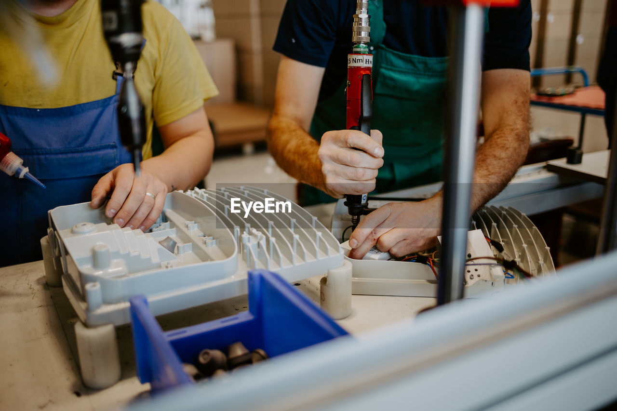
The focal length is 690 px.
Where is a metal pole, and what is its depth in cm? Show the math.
Pixel: (459, 146)
Edges: (447, 301), (469, 6)
Size in pixels = √((469 − 447)² + (301 − 6)²) = 296 px
True size ≈ 30.0 cm
Distance from the camera = focal length × true size ÷ size in pixels = 690 × 30.0 ÷ 296 = 69.9 cm
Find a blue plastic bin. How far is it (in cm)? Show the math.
Pixel: (250, 327)
Edges: (136, 353), (324, 312)
Size in pixels = √((324 − 136)² + (353 − 312)²) = 192 px
True size ≈ 24.0 cm
Distance from the camera = focal length × true size ÷ size in pixels = 690 × 24.0 ÷ 192 = 86.2 cm
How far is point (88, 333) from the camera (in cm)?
85.6
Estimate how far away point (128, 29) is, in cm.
75.7
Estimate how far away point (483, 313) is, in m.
0.706
